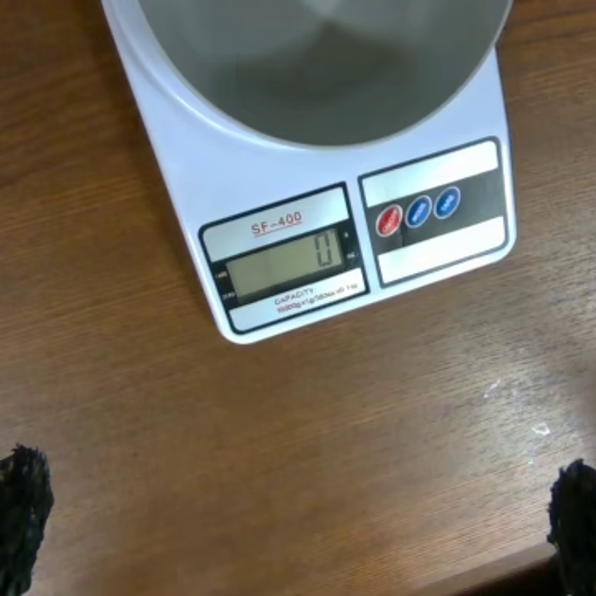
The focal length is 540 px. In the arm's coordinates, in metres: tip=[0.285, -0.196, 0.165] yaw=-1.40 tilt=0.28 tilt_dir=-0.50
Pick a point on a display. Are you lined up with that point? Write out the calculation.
Display: at (300, 259)
Where the gripper would land: (248, 292)
Error right in the image ≈ 0.024 m
Error up in the image ≈ 0.015 m
Image right, in the arm's axes = (cos(yaw), sin(yaw)) = (cos(-1.40), sin(-1.40)) = (0.170, -0.985)
Image up, in the arm's axes = (-sin(yaw), cos(yaw)) = (0.985, 0.170)
Move = error right × image right + error up × image up = 0.024 × (0.170, -0.985) + 0.015 × (0.985, 0.170) = (0.019, -0.021) m
New position = tip + move = (0.285, -0.196) + (0.019, -0.021) = (0.304, -0.217) m
Distance to move = √(0.019² + (-0.021)²) = 0.028 m
Lined up (within 0.02 m)? 0.028 ≥ 0.02, so no
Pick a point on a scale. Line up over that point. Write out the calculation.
Scale: at (322, 101)
Where the gripper would land: (248, 292)
Error right in the image ≈ 0.027 m
Error up in the image ≈ 0.080 m
Image right, in the arm's axes = (cos(yaw), sin(yaw)) = (cos(-1.40), sin(-1.40)) = (0.170, -0.985)
Image up, in the arm's axes = (-sin(yaw), cos(yaw)) = (0.985, 0.170)
Move = error right × image right + error up × image up = 0.027 × (0.170, -0.985) + 0.080 × (0.985, 0.170) = (0.083, -0.013) m
New position = tip + move = (0.285, -0.196) + (0.083, -0.013) = (0.368, -0.209) m
Distance to move = √(0.083² + (-0.013)²) = 0.084 m
Lined up to begin with (within 0.02 m)? 0.084 ≥ 0.02, so no
